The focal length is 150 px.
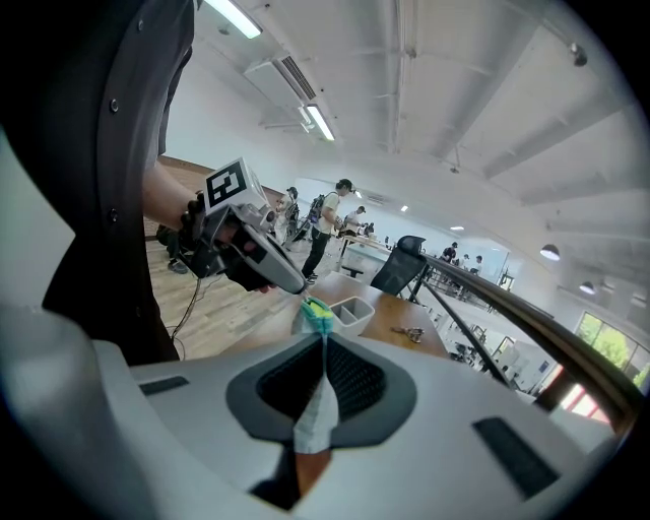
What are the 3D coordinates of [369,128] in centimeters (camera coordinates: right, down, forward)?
(103.6, -299.2, 285.4)

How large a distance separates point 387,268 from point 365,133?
11.804 ft

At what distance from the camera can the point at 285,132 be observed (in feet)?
11.388

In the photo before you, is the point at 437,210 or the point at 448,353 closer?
the point at 448,353

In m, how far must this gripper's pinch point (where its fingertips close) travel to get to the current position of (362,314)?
0.408

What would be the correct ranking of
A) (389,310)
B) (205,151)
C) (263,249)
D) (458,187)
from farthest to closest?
(458,187)
(205,151)
(389,310)
(263,249)

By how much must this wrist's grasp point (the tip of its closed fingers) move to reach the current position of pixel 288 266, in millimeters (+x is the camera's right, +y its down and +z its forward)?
(-34, -42, 67)

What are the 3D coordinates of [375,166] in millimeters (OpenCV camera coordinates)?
(1380, -2479, 3686)

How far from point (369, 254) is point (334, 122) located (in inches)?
129.52

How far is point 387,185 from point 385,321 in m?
4.106

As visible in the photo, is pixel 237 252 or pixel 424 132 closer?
pixel 237 252

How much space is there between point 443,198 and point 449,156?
1.068m

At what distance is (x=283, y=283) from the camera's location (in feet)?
0.570

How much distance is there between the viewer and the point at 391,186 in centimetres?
368.2

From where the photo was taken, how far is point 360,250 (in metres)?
2.210

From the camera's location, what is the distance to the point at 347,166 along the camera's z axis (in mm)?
3945

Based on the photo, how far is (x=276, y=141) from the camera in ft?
10.947

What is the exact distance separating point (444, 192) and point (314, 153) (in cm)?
388.0

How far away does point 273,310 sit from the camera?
5.043ft

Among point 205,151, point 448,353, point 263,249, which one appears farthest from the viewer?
point 205,151

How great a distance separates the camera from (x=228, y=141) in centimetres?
223.0

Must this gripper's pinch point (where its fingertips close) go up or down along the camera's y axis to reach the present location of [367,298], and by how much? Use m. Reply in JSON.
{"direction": "down", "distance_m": 0.152}

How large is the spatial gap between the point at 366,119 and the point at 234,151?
2.857 meters

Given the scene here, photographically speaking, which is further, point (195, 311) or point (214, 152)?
point (214, 152)

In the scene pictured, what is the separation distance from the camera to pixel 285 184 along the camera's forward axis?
14.378ft

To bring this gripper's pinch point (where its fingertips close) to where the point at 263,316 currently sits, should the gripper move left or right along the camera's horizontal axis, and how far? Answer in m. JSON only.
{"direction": "left", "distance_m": 0.598}

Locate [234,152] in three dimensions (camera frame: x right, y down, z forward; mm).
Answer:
(-1832, -2109, 2465)
